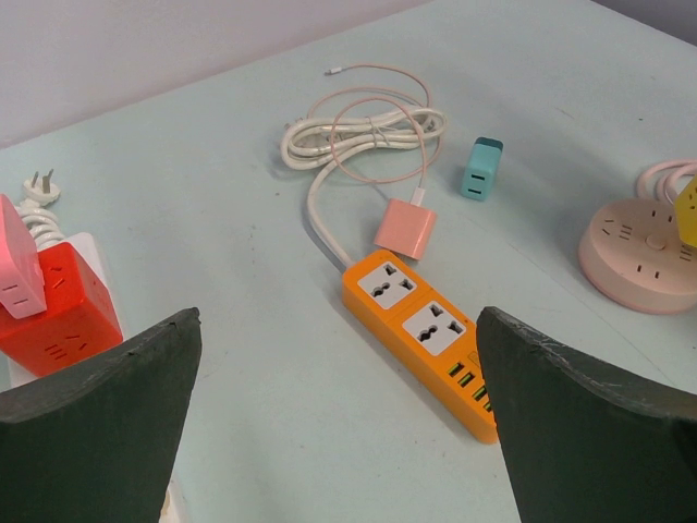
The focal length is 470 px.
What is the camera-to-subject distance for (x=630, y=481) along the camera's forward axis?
0.227 feet

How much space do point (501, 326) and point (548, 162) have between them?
0.409m

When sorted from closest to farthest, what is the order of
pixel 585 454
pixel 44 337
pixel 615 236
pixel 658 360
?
1. pixel 585 454
2. pixel 44 337
3. pixel 658 360
4. pixel 615 236

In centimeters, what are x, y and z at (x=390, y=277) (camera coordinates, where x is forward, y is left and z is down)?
(36.2, -3.2, 1.2)

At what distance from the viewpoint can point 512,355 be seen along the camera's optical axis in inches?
4.62

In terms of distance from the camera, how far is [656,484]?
0.064 metres

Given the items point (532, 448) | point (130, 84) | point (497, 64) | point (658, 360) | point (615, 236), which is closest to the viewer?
point (532, 448)

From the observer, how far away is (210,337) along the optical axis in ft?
1.217

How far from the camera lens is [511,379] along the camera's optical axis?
0.389ft

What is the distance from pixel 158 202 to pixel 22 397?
0.415m

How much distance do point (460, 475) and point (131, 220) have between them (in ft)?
1.202

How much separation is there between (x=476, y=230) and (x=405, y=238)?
8.1cm

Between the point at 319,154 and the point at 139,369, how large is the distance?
15.28 inches

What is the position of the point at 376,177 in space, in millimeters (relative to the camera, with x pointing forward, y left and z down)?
(477, -28, -86)

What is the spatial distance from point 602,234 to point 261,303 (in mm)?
286

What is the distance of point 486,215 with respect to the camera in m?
0.440

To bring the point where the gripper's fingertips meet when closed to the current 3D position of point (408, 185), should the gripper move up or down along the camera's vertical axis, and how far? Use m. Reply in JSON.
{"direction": "up", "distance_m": 0.095}

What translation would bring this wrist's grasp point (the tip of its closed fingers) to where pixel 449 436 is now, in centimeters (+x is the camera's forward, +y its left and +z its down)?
(16.8, -7.1, 9.9)

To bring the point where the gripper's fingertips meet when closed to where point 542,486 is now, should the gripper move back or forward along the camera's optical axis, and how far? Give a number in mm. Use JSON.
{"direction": "back", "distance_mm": 49}

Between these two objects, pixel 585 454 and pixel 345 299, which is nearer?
pixel 585 454

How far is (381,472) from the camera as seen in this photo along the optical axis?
0.304 metres

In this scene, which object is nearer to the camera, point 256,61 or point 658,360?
point 658,360

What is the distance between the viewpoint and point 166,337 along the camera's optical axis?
0.120 m

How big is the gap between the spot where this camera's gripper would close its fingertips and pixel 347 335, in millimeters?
222

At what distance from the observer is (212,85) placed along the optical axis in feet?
1.940

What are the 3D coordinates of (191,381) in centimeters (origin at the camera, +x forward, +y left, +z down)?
(13.9, 4.7, 3.6)

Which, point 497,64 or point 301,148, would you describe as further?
point 497,64
